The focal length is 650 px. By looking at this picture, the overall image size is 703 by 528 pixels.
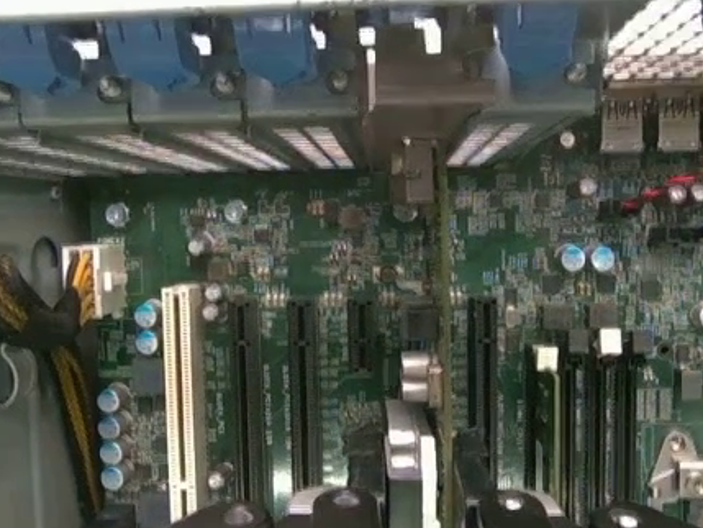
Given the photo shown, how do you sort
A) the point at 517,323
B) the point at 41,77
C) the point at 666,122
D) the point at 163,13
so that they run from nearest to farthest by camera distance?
the point at 163,13 → the point at 41,77 → the point at 666,122 → the point at 517,323

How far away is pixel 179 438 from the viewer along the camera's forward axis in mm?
217

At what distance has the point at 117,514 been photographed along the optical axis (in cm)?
22.6

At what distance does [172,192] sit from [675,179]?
16.2 cm

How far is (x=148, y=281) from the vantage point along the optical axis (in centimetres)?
22.7

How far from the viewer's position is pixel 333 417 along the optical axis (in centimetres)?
22.6

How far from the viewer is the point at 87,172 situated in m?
0.207

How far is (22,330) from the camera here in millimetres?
165

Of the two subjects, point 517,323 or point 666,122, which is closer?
point 666,122

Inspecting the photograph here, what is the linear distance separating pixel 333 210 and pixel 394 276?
0.030 meters

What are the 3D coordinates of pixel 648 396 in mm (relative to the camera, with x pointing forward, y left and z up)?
(217, -102, -45)

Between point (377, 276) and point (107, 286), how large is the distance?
0.290 ft

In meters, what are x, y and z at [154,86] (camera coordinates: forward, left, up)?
(0.107, 0.032, 0.029)

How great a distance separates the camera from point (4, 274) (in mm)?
164

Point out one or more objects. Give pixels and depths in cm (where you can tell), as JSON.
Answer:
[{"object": "blue slot clips", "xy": [146, 48], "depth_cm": 10.1}, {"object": "gpu", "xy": [444, 353]}]

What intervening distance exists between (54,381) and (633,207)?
19.4cm

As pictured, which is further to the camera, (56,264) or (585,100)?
(56,264)

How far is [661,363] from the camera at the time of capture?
8.54 inches
